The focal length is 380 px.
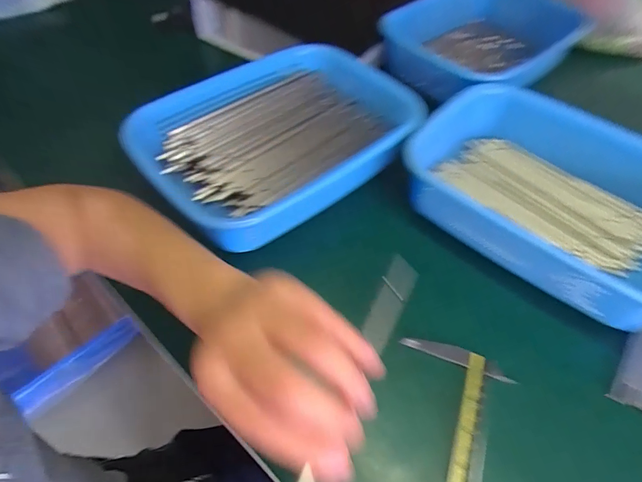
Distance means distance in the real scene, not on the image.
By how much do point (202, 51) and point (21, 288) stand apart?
483 millimetres

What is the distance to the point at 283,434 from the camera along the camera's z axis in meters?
0.16

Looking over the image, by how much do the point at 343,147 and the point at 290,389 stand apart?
0.32 m

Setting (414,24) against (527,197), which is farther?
(414,24)

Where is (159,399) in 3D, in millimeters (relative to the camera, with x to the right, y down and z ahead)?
(-377, 368, 881)

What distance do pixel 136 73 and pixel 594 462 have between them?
2.672ft

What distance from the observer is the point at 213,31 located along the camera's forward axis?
0.55 meters

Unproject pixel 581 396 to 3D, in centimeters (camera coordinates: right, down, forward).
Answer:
(24.0, 14.3, 34.9)

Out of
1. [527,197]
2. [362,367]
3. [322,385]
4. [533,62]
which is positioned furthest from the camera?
[533,62]

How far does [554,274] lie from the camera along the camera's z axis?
350 mm

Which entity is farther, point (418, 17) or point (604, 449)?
point (418, 17)

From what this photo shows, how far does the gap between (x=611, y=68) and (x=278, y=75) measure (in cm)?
58.9

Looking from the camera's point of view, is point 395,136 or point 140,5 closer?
point 395,136

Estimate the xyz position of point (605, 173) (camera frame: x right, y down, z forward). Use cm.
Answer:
(32.6, -7.8, 43.4)

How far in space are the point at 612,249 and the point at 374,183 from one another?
0.843ft

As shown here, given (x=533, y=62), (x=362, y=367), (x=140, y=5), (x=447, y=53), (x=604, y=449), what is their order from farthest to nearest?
(x=447, y=53)
(x=140, y=5)
(x=533, y=62)
(x=604, y=449)
(x=362, y=367)

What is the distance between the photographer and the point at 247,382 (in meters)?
0.17

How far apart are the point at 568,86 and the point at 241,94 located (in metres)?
0.59

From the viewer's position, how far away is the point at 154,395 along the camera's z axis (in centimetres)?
88.1

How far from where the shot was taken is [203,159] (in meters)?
0.40

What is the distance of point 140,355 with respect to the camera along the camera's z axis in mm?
895

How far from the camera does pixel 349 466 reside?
16.9cm

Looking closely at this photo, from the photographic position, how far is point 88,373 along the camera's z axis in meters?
0.86
